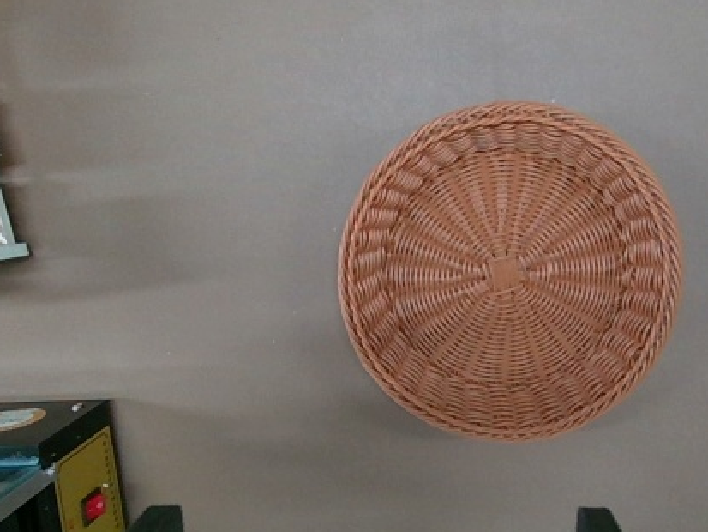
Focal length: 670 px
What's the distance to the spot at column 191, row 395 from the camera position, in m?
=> about 0.671 m
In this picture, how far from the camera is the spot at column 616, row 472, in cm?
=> about 61.6 cm
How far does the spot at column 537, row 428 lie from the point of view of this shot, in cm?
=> about 57.4 cm
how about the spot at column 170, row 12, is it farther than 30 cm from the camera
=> yes
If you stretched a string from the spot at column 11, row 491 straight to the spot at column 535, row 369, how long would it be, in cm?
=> about 44.2 cm
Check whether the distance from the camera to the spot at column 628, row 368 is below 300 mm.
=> no
